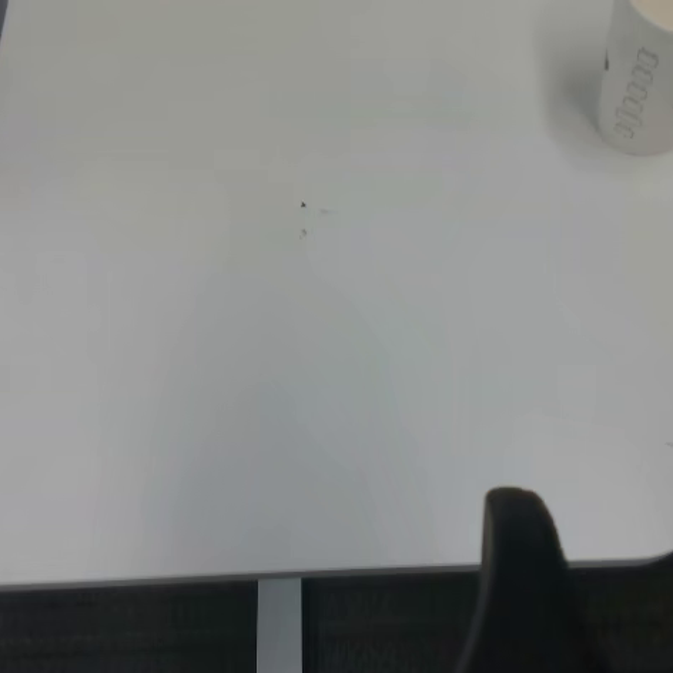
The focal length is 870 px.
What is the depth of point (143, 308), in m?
0.54
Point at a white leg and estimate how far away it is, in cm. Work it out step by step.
Position in the image: (280, 623)
Opposite edges: (257, 631), (301, 631)
Span in the image = 301 − 257 = 44 px
Physical span ≈ 6.5 cm
Distance = focal length × physical span ÷ span in the image = 870 × 6.5 ÷ 44 = 128.5 cm
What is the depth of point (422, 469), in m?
0.49
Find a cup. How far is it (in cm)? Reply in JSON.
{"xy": [666, 67], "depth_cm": 48.7}
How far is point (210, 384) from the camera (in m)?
0.52
